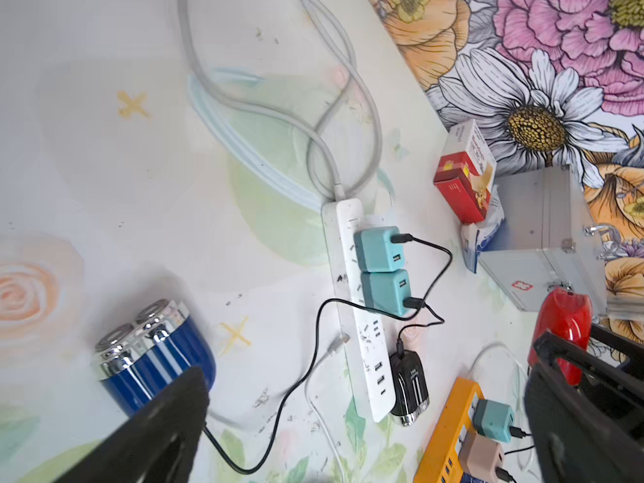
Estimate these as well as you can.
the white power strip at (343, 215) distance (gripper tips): 25.4 cm
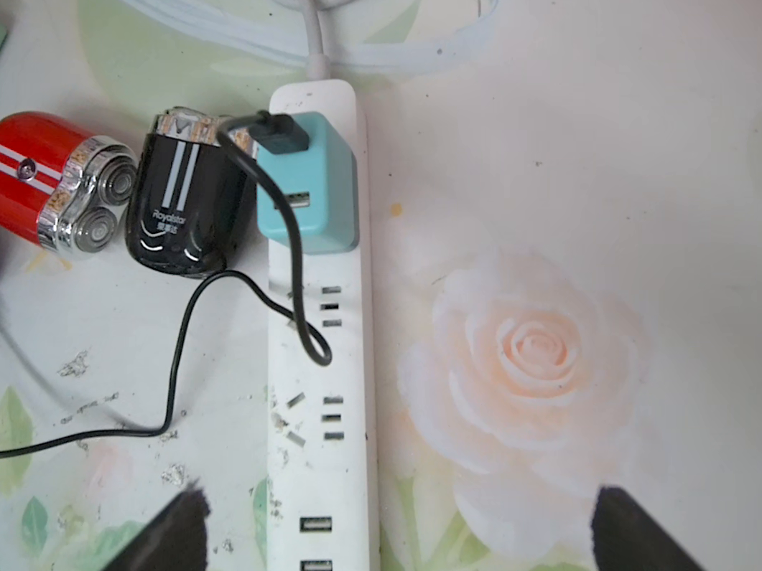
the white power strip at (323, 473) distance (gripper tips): 10.6 cm
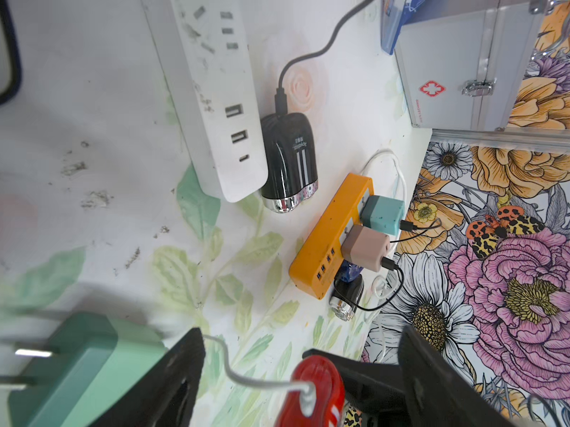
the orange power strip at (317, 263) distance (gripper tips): 16.9 cm
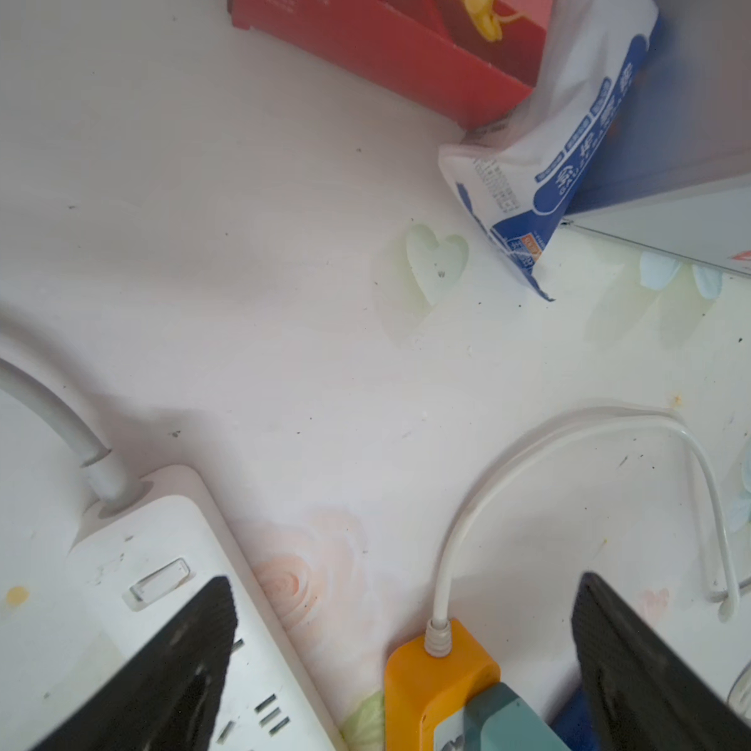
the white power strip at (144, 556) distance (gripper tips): 9.8 cm
